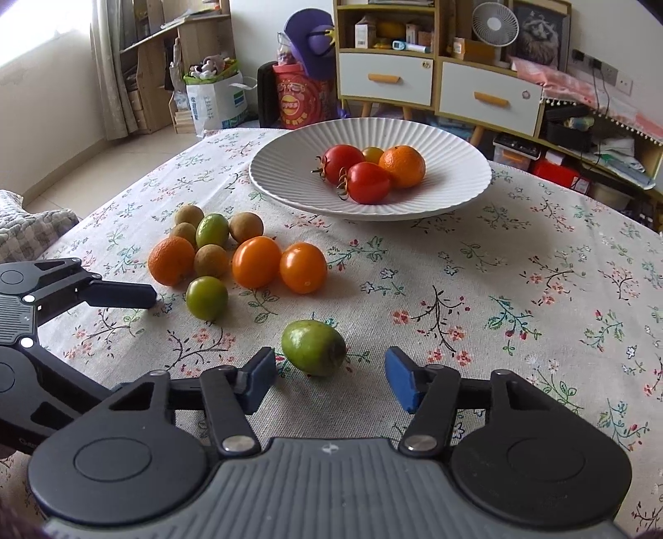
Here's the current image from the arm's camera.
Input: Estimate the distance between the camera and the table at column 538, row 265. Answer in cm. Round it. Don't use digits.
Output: Twenty centimetres
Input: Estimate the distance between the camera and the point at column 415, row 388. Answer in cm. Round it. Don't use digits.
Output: Nine centimetres
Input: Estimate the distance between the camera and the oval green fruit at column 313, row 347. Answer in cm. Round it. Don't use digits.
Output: Fourteen centimetres
